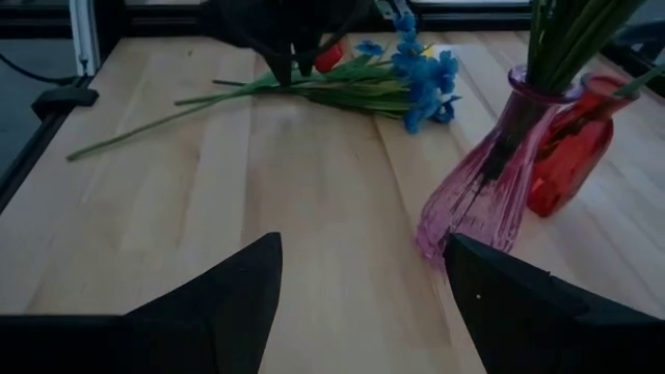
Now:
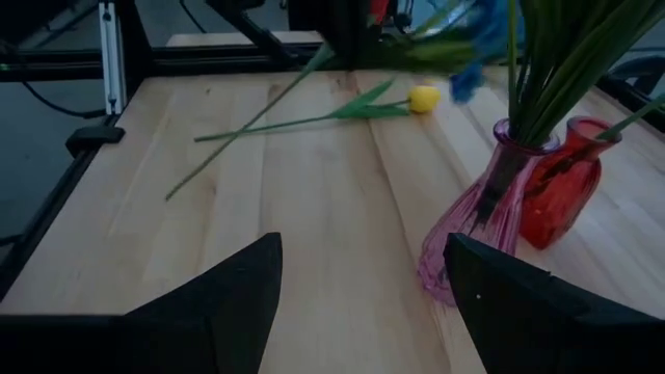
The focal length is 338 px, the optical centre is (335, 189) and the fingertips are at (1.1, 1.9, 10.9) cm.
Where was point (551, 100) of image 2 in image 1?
[572, 45]
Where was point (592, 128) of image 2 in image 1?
[607, 85]
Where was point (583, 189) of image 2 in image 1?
[593, 152]
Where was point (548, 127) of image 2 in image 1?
[569, 74]
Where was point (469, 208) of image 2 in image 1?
[475, 170]
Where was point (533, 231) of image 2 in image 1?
[537, 199]
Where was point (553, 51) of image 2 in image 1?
out of view
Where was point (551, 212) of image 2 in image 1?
[556, 179]
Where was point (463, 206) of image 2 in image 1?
[469, 167]
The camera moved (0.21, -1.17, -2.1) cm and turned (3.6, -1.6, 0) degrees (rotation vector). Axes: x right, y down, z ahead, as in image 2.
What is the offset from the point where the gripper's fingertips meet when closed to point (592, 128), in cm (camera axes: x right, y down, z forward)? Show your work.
In image 1: (607, 85)
Lens distortion: small
With the camera's turn undone = (607, 85) rotated by (-3.6, 1.6, 0) degrees = (618, 106)
Shift in x = 618 - 592 = 26 px
Pixels from centre = 618 - 335 = 283 px
Depth = (focal length × move right - pixels from centre × move ahead) / shift = (338 × 0.21 - 283 × (-2.1)) / 26 = (70.98 - (-594.3)) / 26 = 665.28 / 26 = 25.6 cm
Right of the camera ≈ 19.8 cm
Down from the camera ≈ -4.7 cm
Offset = (right, down, depth) - fingertips = (19.8, -4.7, 25.6) - (1.1, 1.9, 10.9) = (18.7, -6.6, 14.7) cm
Between the fingers? no
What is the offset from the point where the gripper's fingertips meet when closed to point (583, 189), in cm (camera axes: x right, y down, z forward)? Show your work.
In image 1: (593, 152)
Lens distortion: small
With the camera's turn undone = (593, 152) rotated by (-3.6, 1.6, 0) degrees = (607, 173)
Shift in x = 607 - 583 = 24 px
Pixels from centre = 607 - 335 = 272 px
Depth = (focal length × move right - pixels from centre × move ahead) / shift = (338 × 0.21 - 272 × (-2.1)) / 24 = (70.98 - (-571.2)) / 24 = 642.18 / 24 = 26.8 cm
Right of the camera ≈ 19.9 cm
Down from the camera ≈ 0.0 cm
Offset = (right, down, depth) - fingertips = (19.9, 0.0, 26.8) - (1.1, 1.9, 10.9) = (18.8, -1.9, 15.9) cm
Between the fingers? no
